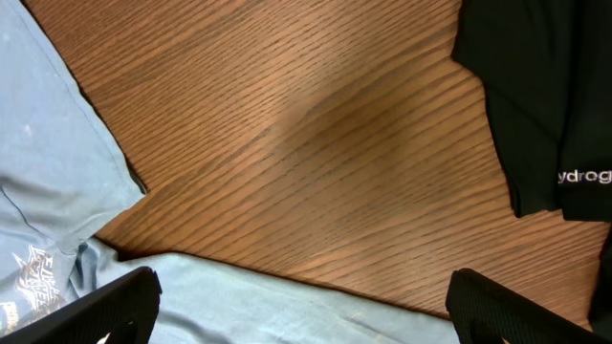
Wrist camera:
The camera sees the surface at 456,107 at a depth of 23.5 centimeters.
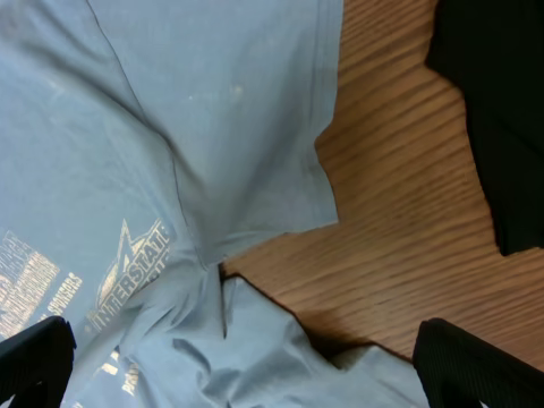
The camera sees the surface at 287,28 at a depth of 22.6 centimeters.
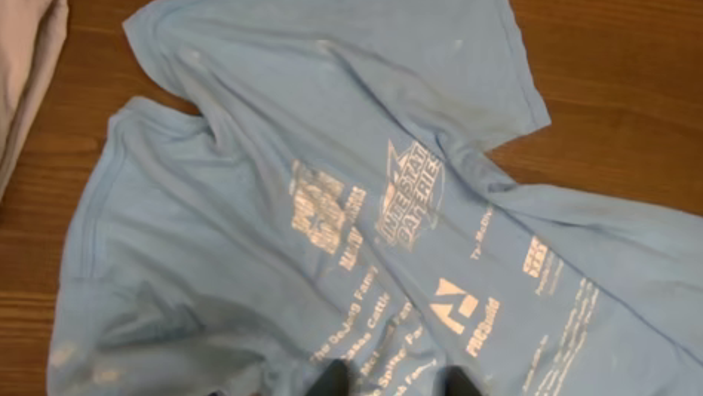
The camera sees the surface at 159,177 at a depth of 39.8 centimeters.
